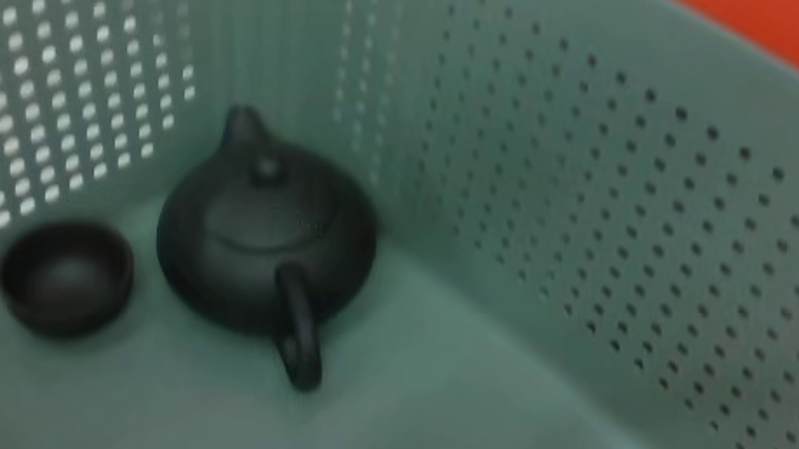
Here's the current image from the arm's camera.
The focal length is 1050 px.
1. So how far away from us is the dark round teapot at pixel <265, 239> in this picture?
Its depth is about 37.0 centimeters.
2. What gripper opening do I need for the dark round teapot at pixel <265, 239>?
Best guess: 7.7 centimeters.
